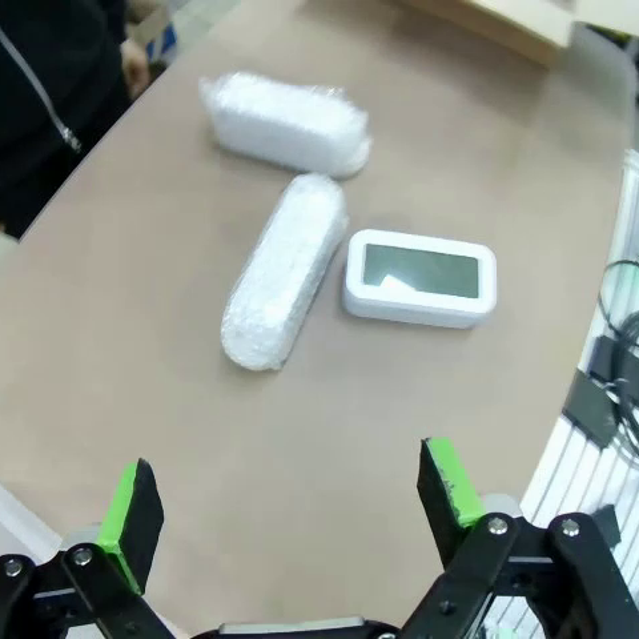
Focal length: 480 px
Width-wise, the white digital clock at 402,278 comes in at 0.078 m.
